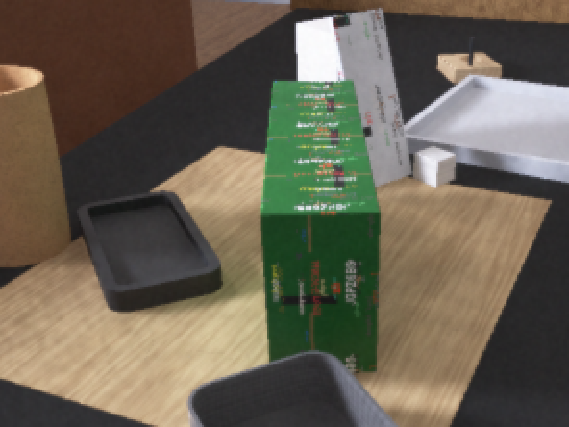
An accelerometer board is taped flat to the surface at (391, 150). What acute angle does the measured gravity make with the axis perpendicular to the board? 71 degrees
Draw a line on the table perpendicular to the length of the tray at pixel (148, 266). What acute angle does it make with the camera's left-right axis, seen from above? 20 degrees
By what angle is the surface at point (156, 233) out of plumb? 90 degrees
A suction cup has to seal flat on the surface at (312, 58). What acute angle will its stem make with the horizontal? 0 degrees
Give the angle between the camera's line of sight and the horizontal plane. 26 degrees
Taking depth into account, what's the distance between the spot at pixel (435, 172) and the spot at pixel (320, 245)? 29 cm
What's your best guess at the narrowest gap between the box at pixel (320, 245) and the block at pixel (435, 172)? 7 cm
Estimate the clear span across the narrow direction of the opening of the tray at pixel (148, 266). 6 cm
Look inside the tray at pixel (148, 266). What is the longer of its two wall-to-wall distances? 13 cm
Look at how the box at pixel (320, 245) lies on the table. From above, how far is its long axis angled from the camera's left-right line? 89 degrees
